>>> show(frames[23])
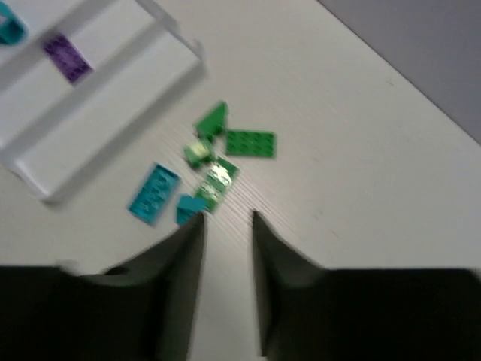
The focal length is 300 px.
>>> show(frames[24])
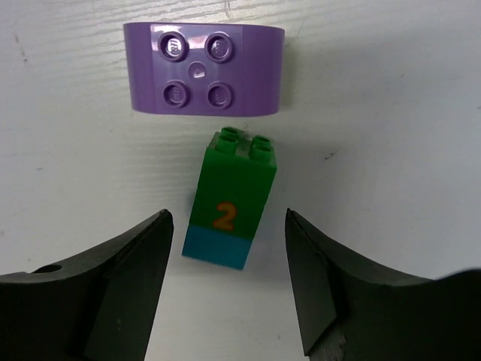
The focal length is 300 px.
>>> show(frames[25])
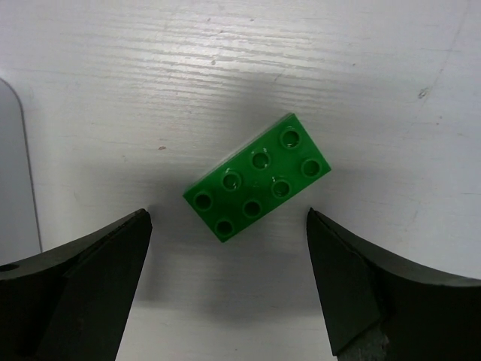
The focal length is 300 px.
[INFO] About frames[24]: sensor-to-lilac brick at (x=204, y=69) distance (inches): 4.2
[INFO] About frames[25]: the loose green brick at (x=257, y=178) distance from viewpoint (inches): 5.3
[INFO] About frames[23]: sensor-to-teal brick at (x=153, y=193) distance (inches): 14.0
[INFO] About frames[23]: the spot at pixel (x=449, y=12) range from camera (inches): 12.4
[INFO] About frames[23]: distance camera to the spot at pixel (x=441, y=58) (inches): 14.1
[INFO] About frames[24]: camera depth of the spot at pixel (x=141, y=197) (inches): 6.8
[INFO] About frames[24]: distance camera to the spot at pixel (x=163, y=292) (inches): 7.9
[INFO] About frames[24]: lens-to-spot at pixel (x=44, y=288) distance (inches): 2.1
